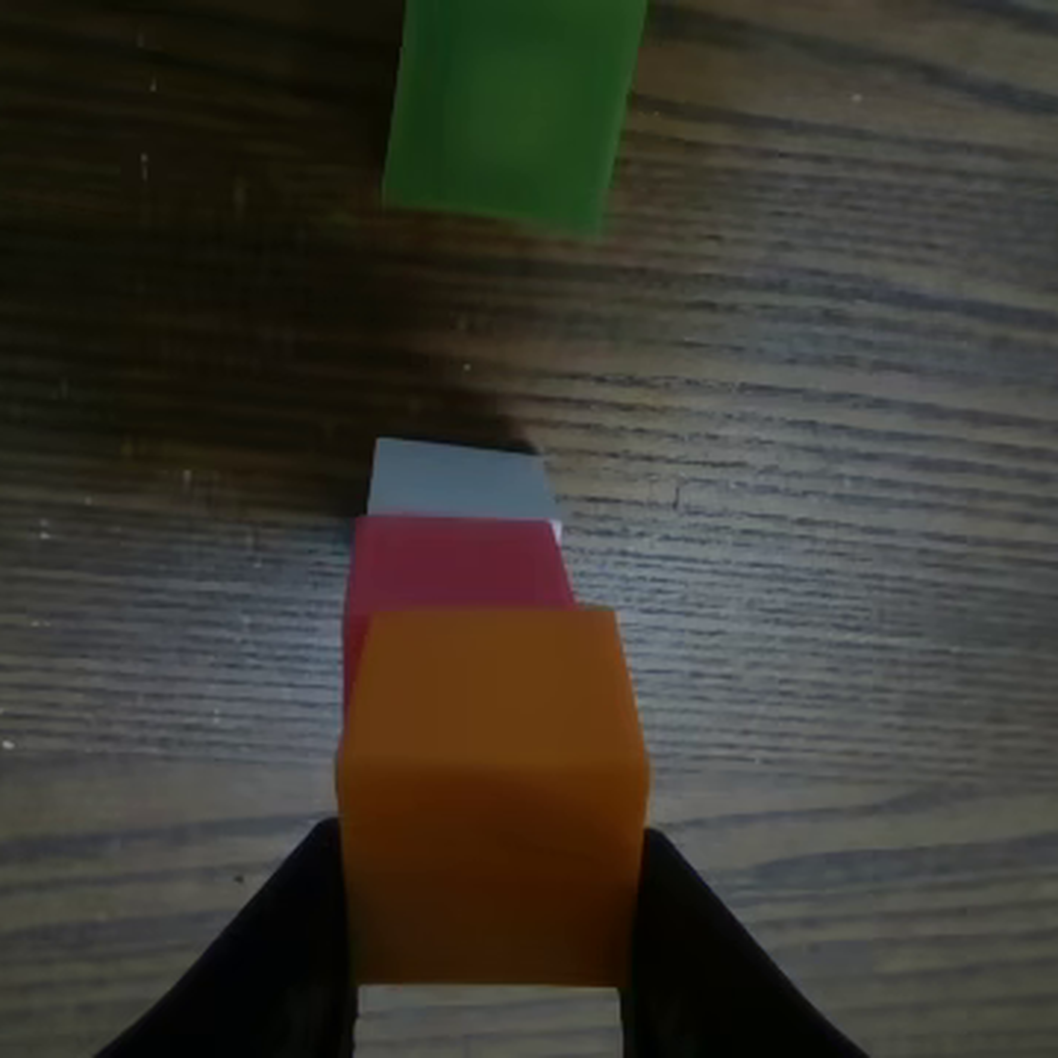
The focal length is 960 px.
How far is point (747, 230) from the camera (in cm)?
13.7
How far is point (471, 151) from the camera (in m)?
0.107
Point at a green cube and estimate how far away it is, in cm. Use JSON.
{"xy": [512, 63], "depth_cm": 10.3}
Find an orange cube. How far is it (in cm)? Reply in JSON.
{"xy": [492, 750], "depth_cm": 7.9}
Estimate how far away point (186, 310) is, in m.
0.136
